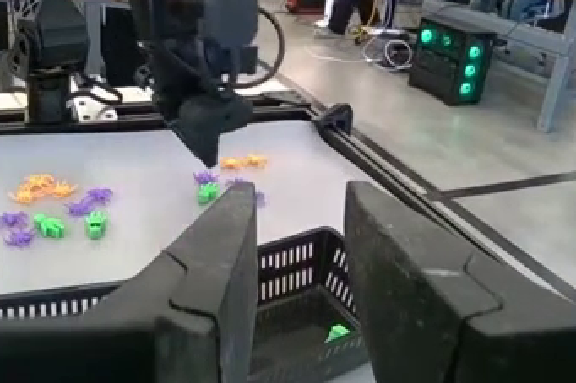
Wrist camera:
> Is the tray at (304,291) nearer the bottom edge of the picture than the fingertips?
Yes.
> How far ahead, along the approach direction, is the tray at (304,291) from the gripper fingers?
Approximately 29.1 cm.
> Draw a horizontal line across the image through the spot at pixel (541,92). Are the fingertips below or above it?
In the image, the fingertips are below the spot at pixel (541,92).
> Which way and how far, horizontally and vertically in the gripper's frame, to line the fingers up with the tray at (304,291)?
Shift 3.8 cm to the right and 24.3 cm down.
